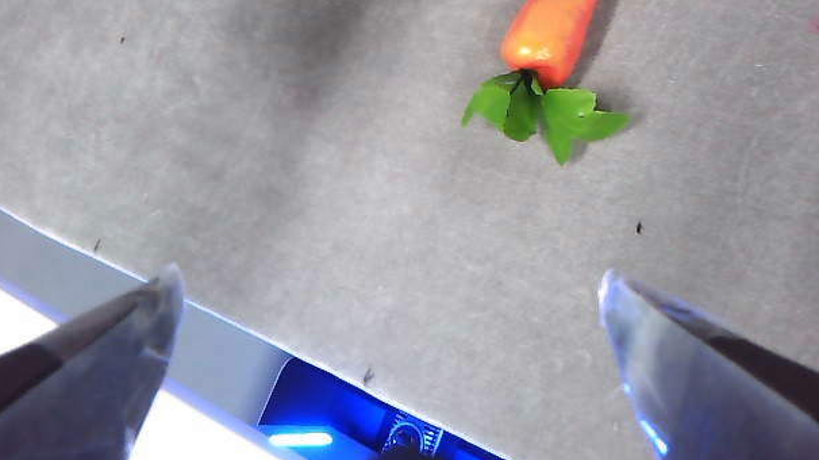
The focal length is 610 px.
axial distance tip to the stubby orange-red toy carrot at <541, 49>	19.9 cm
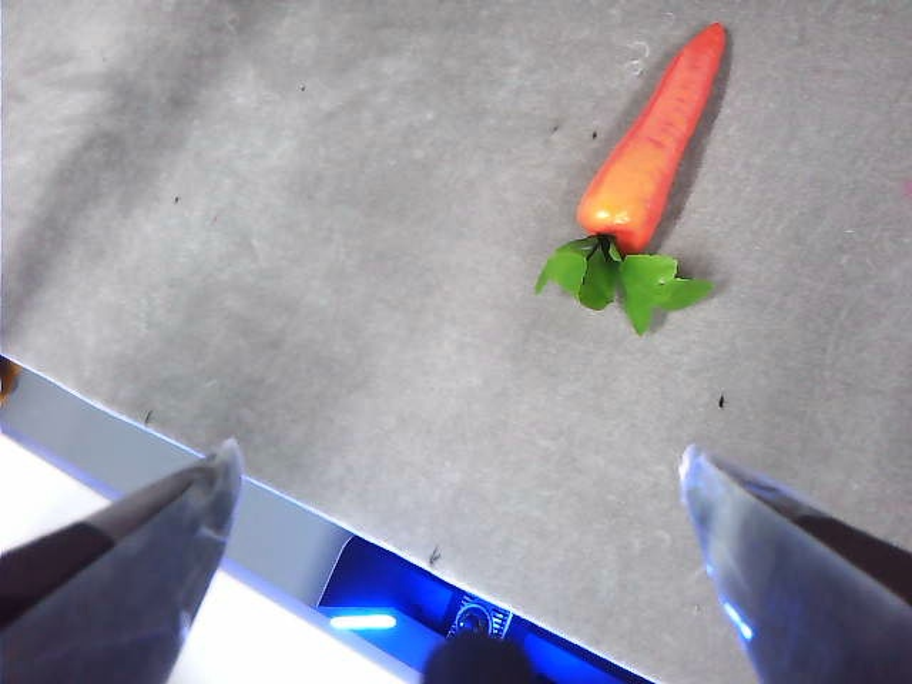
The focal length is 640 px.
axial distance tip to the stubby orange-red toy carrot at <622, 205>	20.0 cm
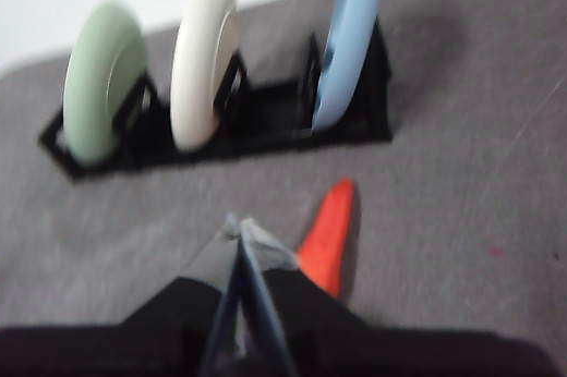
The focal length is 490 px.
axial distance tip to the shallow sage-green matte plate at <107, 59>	37.5 cm
